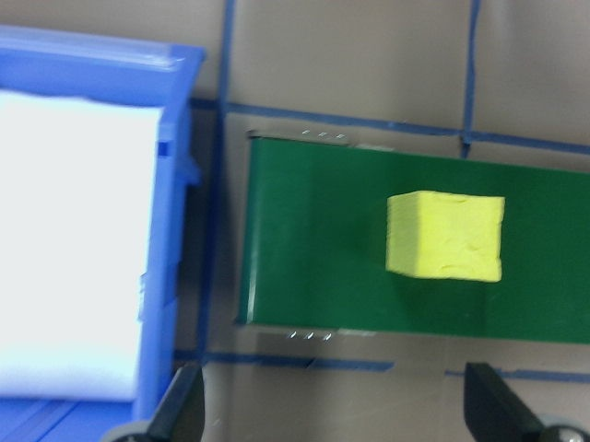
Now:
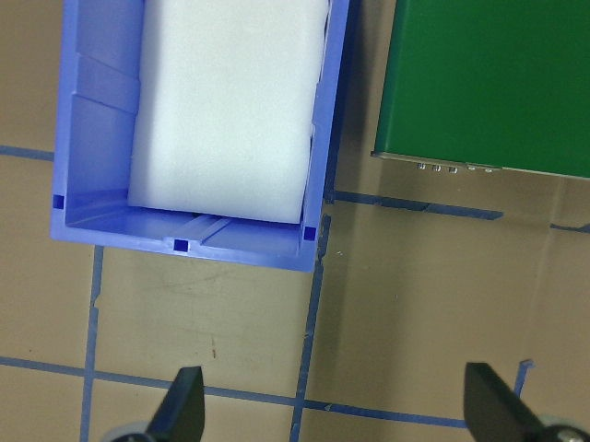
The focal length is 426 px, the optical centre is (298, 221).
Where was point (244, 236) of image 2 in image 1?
[78, 441]
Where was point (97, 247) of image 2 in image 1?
out of view
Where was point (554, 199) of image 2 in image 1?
[445, 343]
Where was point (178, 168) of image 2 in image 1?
[10, 345]
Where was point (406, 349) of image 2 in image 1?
out of view
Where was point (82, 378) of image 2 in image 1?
out of view
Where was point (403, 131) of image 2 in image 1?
[267, 298]
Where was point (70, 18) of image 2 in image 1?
out of view
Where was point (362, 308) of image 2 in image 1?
out of view
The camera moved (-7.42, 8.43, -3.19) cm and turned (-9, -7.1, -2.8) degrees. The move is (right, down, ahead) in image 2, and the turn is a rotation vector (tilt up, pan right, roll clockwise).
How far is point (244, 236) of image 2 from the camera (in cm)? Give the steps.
Same point in image 1: (78, 441)
Lens distortion: small
Corrected for the turn = (78, 441) rotated by (9, 7.1, 2.8) degrees = (144, 345)
Disparity in y = 345 − 236 = 109 px
Pixels from centre = 345 − 221 = 124 px
Depth = (focal length × move down − pixels from centre × move ahead) / disparity = (426 × 8.43 − 124 × (-3.19)) / 109 = (3591.18 − (-395.56)) / 109 = 3986.74 / 109 = 36.6 cm
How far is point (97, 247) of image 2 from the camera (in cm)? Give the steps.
Same point in image 1: out of view, so can't triangulate
Depth ≈ 46.0 cm
